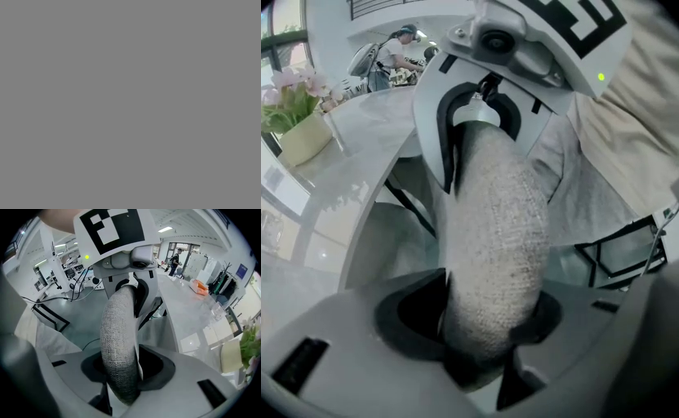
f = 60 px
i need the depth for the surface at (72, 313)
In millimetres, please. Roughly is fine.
Roughly 1055 millimeters.
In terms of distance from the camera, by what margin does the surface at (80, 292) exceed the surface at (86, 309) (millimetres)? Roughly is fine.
Roughly 315 millimeters.
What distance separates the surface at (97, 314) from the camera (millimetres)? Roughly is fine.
Roughly 1075 millimeters.
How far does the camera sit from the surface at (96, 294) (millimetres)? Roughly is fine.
Roughly 1380 millimeters.
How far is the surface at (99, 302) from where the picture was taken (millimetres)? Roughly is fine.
Roughly 1229 millimeters.
